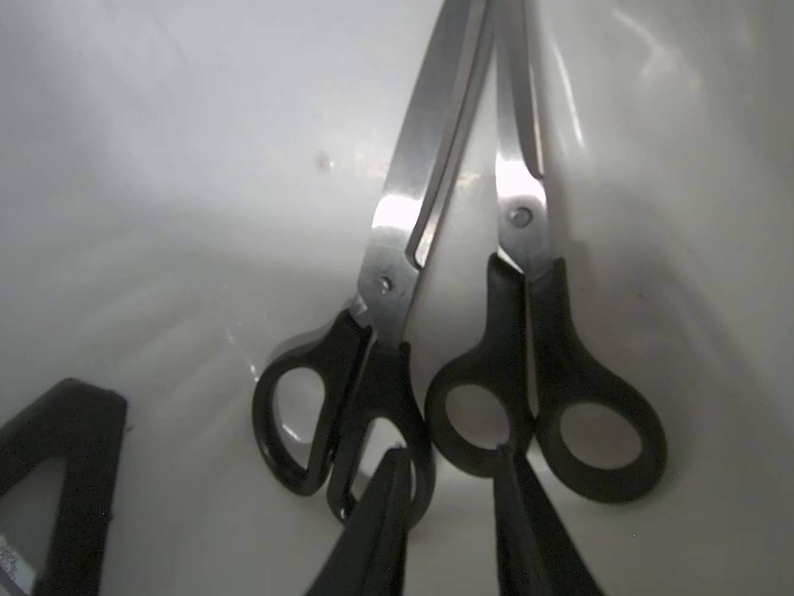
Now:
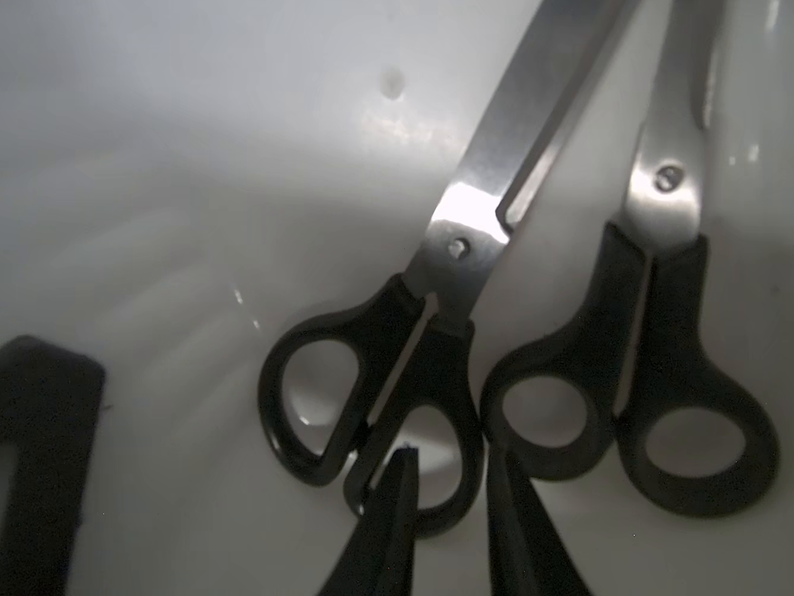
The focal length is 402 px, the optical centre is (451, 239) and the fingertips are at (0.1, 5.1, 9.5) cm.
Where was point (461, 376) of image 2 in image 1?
[404, 390]
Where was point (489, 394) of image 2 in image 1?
[430, 404]
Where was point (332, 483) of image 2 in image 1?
[317, 492]
